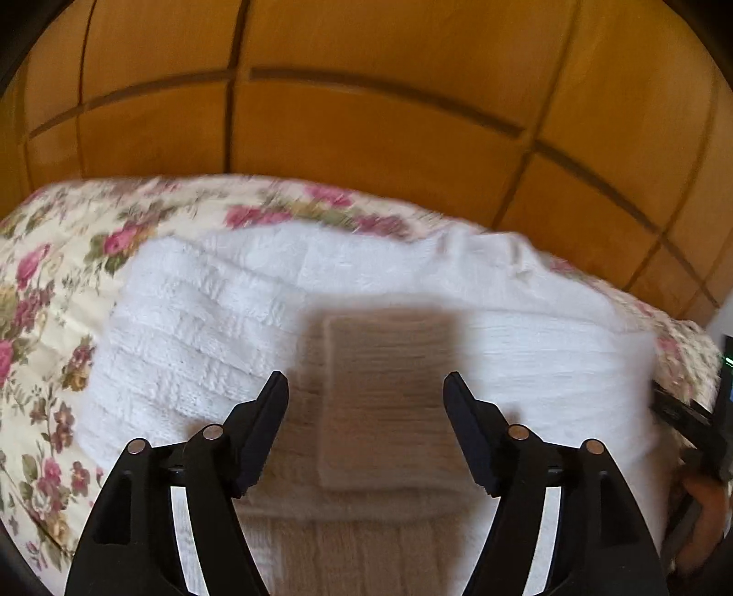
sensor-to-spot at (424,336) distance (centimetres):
14.7
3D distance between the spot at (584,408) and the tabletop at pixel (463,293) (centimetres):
not in frame
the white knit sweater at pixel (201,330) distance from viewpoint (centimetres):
11.9
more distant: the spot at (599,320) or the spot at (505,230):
spot at (505,230)
